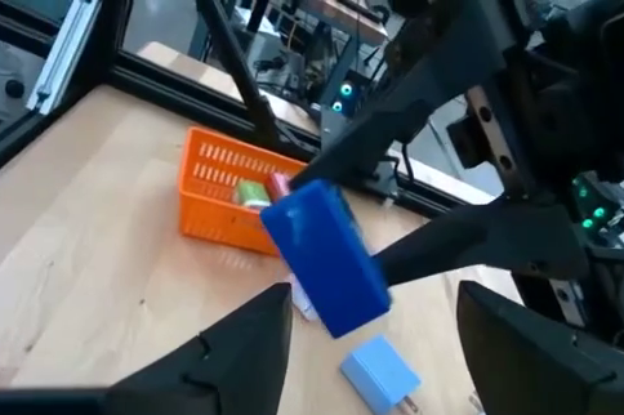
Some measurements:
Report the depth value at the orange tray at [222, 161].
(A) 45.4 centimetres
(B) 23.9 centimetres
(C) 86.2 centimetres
A
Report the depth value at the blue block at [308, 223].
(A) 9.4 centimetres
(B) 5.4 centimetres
A
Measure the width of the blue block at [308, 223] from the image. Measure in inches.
0.7 inches
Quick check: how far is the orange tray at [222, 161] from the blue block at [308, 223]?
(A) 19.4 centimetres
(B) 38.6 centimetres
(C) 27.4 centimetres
B
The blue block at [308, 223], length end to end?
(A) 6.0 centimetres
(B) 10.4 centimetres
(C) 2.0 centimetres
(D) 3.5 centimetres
D
